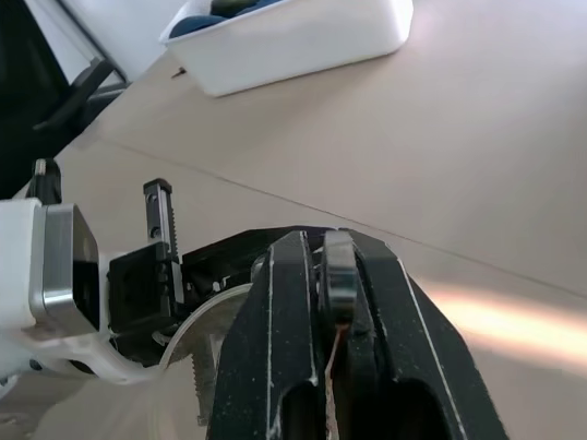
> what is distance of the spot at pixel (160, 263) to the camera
7.6 inches
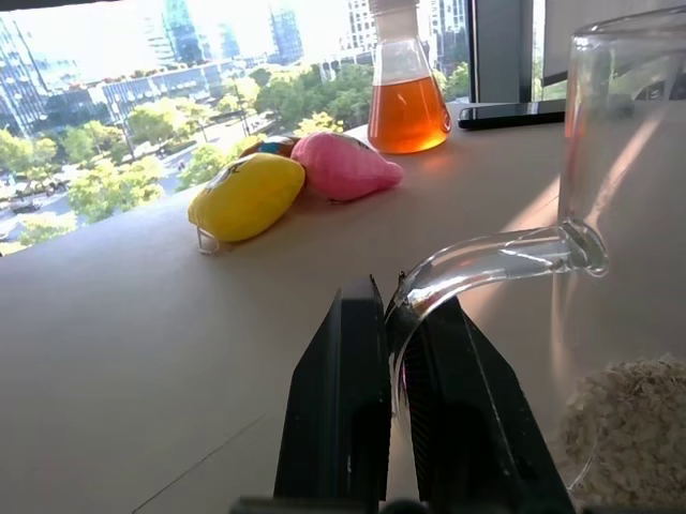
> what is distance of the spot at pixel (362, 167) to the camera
15.0 inches
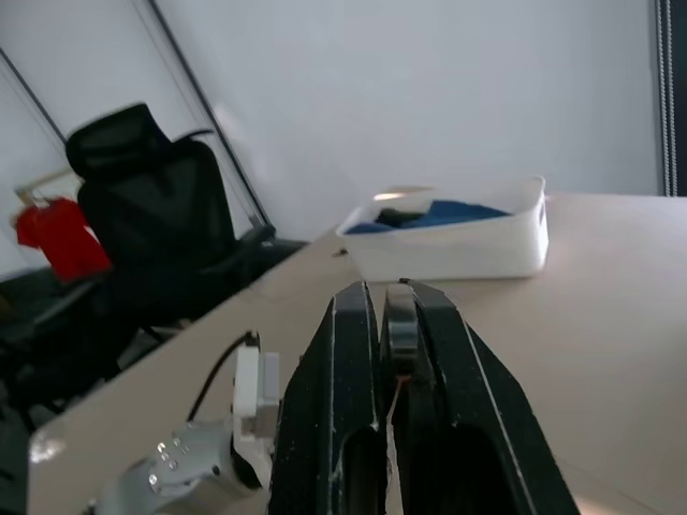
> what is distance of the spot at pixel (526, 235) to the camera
17.2 inches
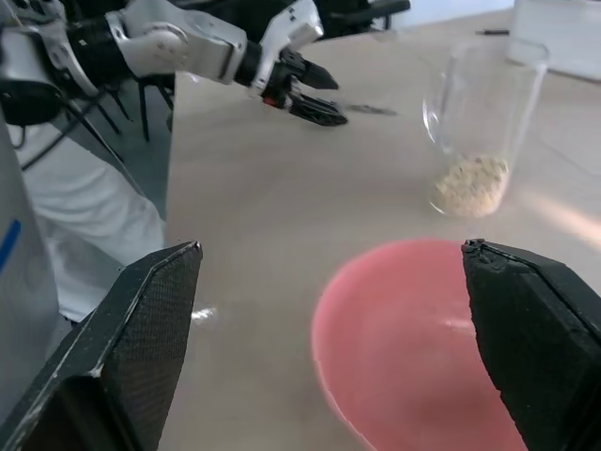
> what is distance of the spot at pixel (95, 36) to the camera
12.7 inches
